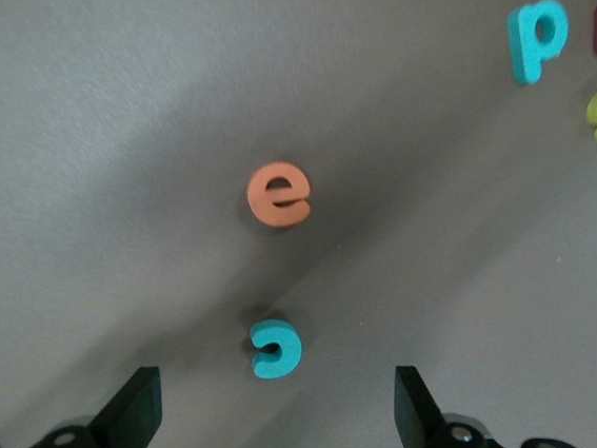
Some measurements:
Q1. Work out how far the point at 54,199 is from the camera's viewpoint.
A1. 5.9 inches

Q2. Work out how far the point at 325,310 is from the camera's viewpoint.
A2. 7.2 inches

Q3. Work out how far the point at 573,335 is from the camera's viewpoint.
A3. 8.5 inches

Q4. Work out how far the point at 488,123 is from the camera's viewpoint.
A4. 7.1 inches

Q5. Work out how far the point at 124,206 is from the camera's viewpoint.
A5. 6.1 inches

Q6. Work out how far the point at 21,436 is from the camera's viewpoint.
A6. 6.5 inches

